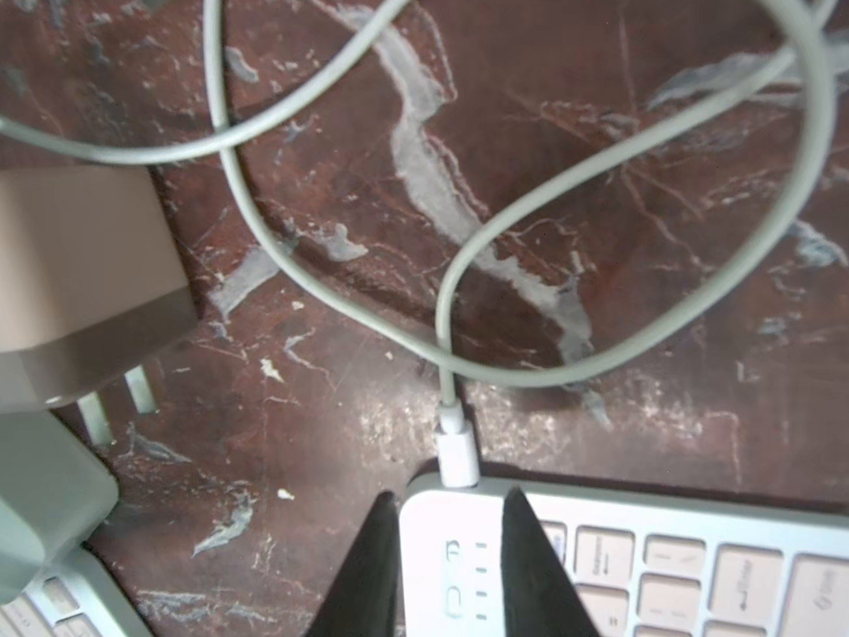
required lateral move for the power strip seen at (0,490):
left
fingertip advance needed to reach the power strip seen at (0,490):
2.2 centimetres
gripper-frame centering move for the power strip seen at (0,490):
left 13.0 centimetres, then down 2.3 centimetres
